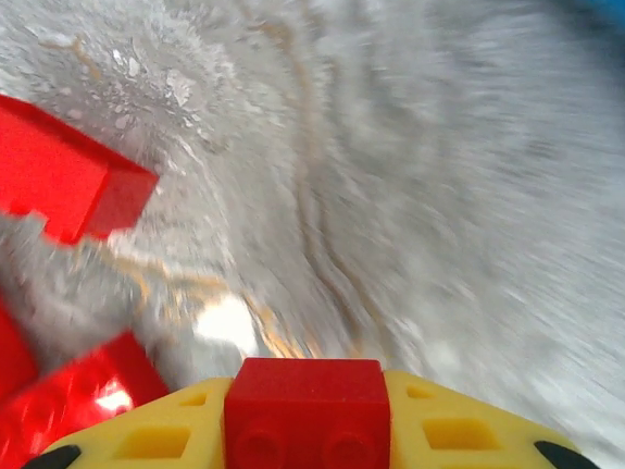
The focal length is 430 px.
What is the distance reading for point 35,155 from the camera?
0.101 m

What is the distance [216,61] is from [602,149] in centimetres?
11.9

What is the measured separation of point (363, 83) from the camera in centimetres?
12.8

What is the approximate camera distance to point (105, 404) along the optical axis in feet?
0.390

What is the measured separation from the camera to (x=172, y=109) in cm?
13.0

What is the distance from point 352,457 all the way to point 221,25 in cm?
12.1

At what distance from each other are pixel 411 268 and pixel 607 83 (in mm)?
78

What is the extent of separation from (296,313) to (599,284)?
9.3 cm

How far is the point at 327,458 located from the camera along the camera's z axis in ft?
0.238

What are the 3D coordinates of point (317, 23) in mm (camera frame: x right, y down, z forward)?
(2, -63, 127)

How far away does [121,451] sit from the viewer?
2.54 inches

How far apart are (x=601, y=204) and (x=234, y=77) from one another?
11.7 cm

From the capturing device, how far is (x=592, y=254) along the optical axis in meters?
0.130

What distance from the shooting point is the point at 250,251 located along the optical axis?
0.133 meters

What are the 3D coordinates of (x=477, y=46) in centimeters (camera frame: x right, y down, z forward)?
(4.9, -5.5, 12.6)

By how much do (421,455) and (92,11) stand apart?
0.483ft

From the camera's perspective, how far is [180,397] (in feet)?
0.261

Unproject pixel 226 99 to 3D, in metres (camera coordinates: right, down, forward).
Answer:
(-0.026, -0.041, 0.129)
